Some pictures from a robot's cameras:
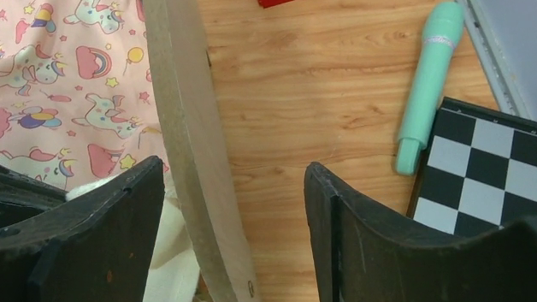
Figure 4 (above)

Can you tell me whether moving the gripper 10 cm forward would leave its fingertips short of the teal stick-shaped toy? yes
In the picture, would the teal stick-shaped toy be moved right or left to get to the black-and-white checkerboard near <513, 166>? right
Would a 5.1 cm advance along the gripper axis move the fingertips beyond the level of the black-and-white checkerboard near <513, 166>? no
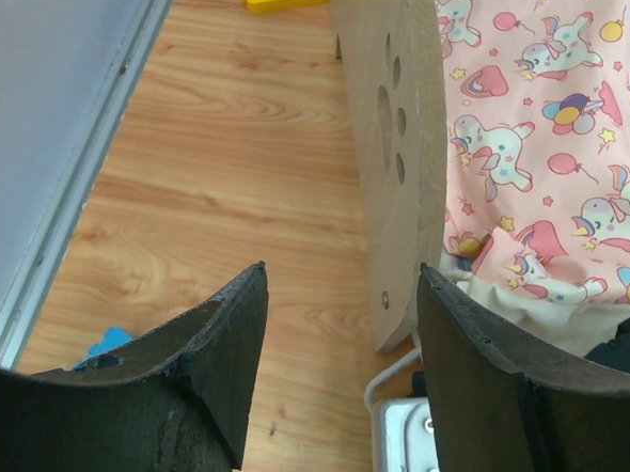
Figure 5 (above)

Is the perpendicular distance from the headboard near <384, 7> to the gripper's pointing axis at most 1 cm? no
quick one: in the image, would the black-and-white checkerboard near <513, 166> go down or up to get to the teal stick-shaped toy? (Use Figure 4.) up
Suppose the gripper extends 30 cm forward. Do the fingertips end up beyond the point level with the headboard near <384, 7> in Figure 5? yes
